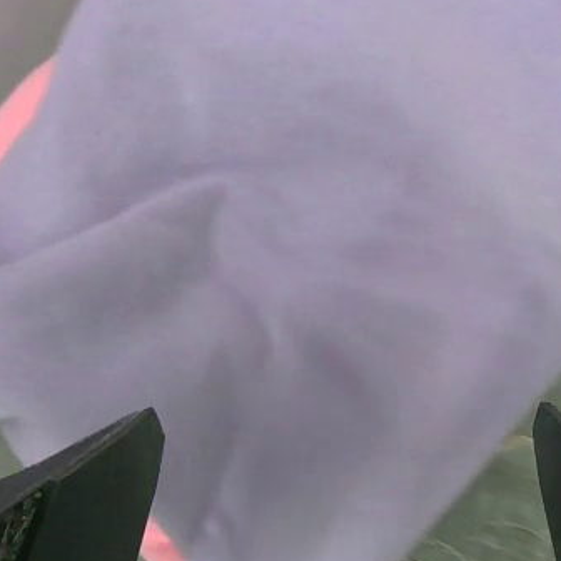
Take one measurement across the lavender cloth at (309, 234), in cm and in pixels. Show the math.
True span: about 18.2 cm
Edge pixels: (66, 32), (523, 413)
Span in pixels = sqrt((523 - 66)^2 + (413 - 32)^2) = 595 px
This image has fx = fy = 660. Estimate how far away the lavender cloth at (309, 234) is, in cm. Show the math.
Depth = focal length * true span / span in pixels = 660 * 18.2 / 595 = 20.2 cm
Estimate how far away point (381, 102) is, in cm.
20.8
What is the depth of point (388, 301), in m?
0.20
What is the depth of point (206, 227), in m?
0.20
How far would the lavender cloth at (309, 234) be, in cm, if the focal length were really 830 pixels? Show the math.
Depth = focal length * true span / span in pixels = 830 * 18.2 / 595 = 25.4 cm
